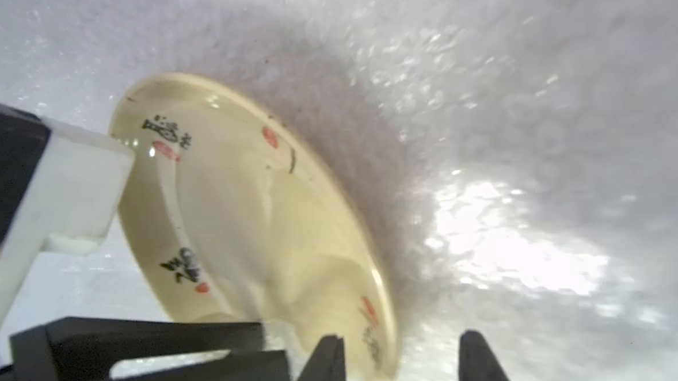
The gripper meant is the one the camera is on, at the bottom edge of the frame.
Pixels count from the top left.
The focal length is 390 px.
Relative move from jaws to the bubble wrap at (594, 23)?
Right: 0.049 m, then up: 0.068 m, then forward: 0.037 m.

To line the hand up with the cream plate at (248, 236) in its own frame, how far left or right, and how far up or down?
Left: 0.066 m, then down: 0.024 m.

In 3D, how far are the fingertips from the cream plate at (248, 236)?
Approx. 0.100 m.

